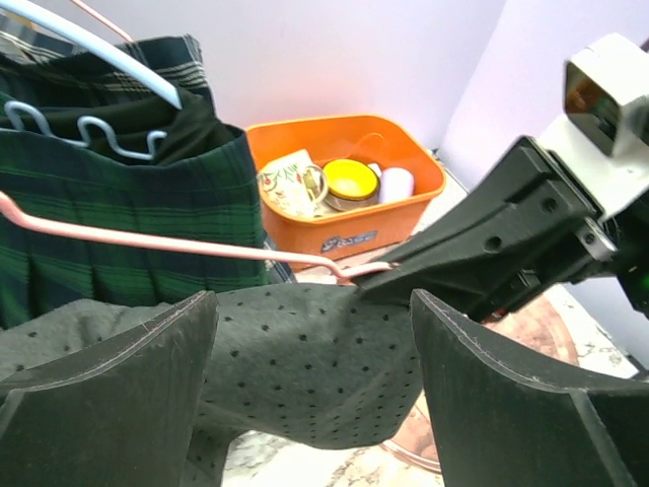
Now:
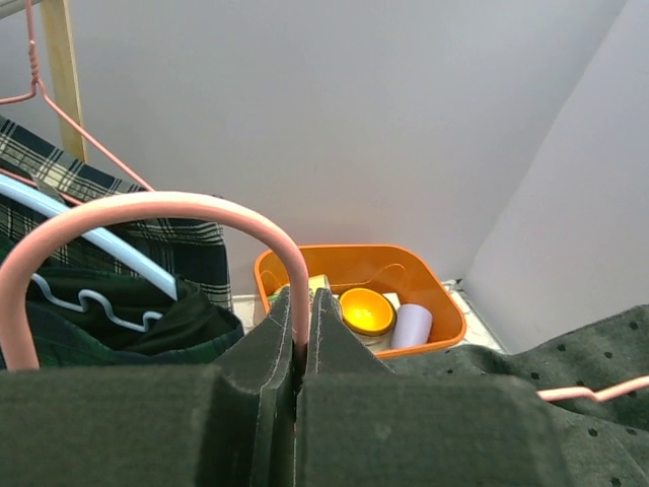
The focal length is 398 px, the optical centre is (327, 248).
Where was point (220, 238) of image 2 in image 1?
[204, 80]
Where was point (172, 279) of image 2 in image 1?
[172, 87]
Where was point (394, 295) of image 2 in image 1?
[375, 165]
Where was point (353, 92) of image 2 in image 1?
out of view
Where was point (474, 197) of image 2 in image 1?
[447, 55]
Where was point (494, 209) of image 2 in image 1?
[467, 68]
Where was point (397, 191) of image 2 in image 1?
[368, 53]
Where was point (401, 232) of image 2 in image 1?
[376, 101]
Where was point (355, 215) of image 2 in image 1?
[329, 85]
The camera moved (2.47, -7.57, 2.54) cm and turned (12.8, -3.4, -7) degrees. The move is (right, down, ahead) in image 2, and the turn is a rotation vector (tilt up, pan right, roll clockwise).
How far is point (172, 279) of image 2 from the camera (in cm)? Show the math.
In image 1: (172, 87)
Lens distortion: small
With the camera's turn undone = (172, 87) rotated by (-12.8, 3.4, 7) degrees = (221, 171)
Parallax in y = 171 − 279 = -108 px
Pixels from centre = 171 − 248 = -77 px
Depth = (focal length × move down − pixels from centre × move ahead) ÷ parallax = (398 × (-7.57) − (-77) × 2.54) ÷ (-108) = (-3012.86 − (-195.58)) ÷ (-108) = -2817.28 ÷ (-108) = 26.1 cm
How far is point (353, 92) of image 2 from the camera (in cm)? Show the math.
In image 1: out of view, so can't triangulate
Depth ≈ 68.5 cm
